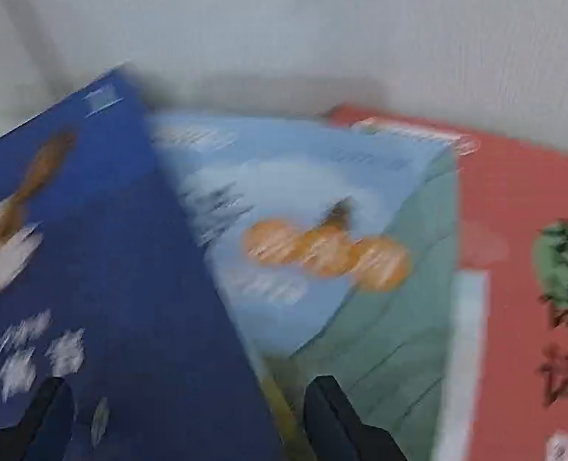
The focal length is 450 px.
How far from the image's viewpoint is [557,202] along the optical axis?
0.552 ft

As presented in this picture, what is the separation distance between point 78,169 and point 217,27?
3.57 inches

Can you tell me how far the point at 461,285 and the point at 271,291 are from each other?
6.6cm

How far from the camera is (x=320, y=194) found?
16.2 centimetres

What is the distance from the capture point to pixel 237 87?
22.2 centimetres

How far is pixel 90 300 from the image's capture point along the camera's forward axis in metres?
0.132

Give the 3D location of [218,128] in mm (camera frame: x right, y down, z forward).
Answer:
(-26, -43, 187)

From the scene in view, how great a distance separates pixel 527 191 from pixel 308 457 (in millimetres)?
138

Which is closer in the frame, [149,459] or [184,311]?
[149,459]

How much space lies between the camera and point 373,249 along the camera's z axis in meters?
0.147

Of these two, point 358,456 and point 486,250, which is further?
point 486,250

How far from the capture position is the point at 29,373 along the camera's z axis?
0.118 m

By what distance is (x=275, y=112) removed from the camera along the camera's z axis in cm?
23.2

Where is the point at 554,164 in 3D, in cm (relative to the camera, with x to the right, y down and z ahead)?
(12.6, -3.2, 18.1)

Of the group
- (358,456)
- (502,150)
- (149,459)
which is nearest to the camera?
(358,456)

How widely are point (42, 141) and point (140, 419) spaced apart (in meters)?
0.142

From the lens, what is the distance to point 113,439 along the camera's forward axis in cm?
10.5

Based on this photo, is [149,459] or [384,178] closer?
[149,459]

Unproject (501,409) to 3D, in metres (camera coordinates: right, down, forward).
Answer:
(0.071, 0.052, 0.122)

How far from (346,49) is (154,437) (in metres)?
0.175

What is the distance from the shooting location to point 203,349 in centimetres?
12.0

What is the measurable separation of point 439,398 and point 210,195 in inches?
4.11

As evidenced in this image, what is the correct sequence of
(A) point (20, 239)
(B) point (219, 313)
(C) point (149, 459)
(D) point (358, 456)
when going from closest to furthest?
(D) point (358, 456)
(C) point (149, 459)
(B) point (219, 313)
(A) point (20, 239)
